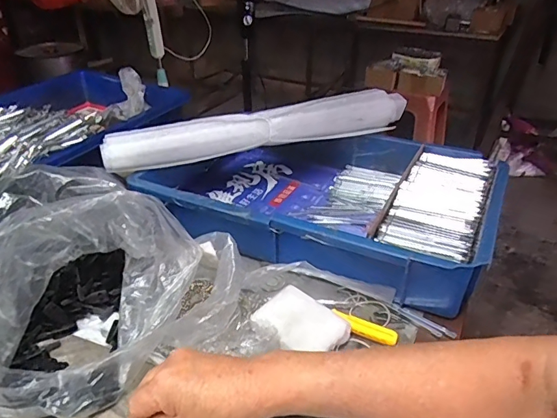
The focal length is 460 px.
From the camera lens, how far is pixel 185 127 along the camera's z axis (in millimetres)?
591

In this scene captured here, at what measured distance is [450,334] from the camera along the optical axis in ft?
1.45

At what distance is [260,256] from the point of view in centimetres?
54.1

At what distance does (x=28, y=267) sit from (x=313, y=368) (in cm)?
28.5

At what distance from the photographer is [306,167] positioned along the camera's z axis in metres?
0.73

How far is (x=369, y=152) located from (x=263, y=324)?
0.36 metres

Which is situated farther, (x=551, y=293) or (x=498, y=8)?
(x=498, y=8)

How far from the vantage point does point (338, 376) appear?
313mm

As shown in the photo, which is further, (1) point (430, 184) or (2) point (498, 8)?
(2) point (498, 8)

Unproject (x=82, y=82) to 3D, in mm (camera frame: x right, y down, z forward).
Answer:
(-394, -254, 920)

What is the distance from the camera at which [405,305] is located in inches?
18.84

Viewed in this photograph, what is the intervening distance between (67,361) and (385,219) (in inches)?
13.93

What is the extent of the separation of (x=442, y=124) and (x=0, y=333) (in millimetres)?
1717

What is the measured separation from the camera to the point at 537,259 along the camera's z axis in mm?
1497

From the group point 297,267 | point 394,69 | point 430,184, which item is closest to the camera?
point 297,267

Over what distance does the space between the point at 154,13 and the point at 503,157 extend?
154.2 cm

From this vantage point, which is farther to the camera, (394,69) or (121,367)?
(394,69)

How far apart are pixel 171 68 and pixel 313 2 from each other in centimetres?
73.1

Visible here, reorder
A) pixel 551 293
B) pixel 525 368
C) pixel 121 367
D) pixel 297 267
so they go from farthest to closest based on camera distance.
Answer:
pixel 551 293, pixel 297 267, pixel 121 367, pixel 525 368

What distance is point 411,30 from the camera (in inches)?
68.00

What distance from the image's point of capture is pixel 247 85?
7.149ft

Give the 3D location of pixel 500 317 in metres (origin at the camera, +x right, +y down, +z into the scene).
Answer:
(0.624, 0.305, 1.283)

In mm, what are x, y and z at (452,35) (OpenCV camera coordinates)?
(642, -640, 1684)
